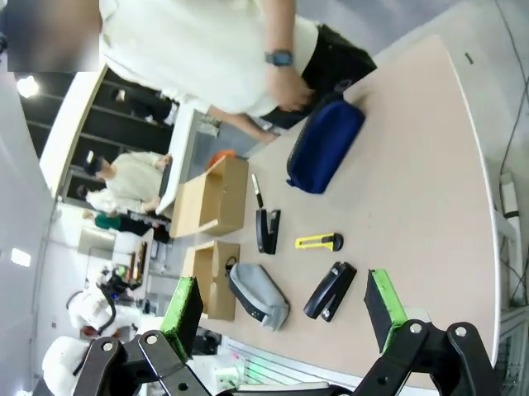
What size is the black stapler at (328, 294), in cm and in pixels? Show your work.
Actual size ≈ 12.1 cm
Endpoints: (314, 319), (347, 262)
Apparent size = √((347 − 314)² + (319 − 262)²) = 66 px
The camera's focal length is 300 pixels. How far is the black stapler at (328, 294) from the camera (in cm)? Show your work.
Distance from the camera = focal length × actual size / apparent size = 300 × 12.1 / 66 = 55.0 cm
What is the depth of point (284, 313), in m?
0.643
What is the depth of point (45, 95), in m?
4.887
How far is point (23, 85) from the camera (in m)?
3.464
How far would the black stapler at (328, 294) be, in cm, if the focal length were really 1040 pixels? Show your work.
Distance from the camera = focal length × actual size / apparent size = 1040 × 12.1 / 66 = 190.7 cm
